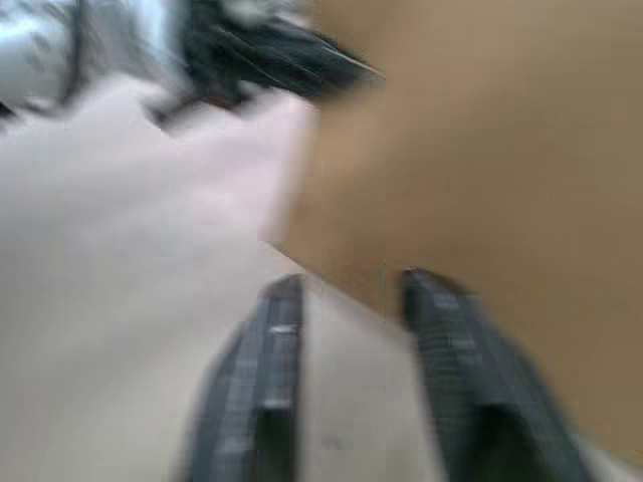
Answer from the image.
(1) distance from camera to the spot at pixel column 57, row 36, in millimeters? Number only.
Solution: 218
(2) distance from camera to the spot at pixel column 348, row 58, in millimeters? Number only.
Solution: 171
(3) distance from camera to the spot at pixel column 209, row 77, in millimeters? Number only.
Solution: 195
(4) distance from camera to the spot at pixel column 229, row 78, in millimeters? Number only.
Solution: 196
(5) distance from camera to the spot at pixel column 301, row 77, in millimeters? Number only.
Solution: 178
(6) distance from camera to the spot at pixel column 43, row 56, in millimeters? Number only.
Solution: 220
